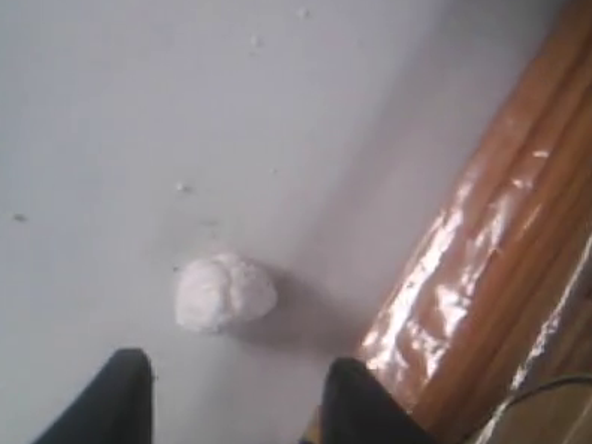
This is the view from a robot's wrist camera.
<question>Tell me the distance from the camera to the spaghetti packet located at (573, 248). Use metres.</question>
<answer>0.144 m.</answer>
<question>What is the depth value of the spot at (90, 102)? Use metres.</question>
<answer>0.145 m.</answer>
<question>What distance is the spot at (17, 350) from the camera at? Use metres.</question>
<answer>0.150 m.</answer>
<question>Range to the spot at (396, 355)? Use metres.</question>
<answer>0.149 m.</answer>
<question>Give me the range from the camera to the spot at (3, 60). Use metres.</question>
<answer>0.140 m.</answer>
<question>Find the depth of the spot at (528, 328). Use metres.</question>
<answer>0.145 m.</answer>
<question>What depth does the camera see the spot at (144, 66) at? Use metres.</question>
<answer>0.146 m.</answer>
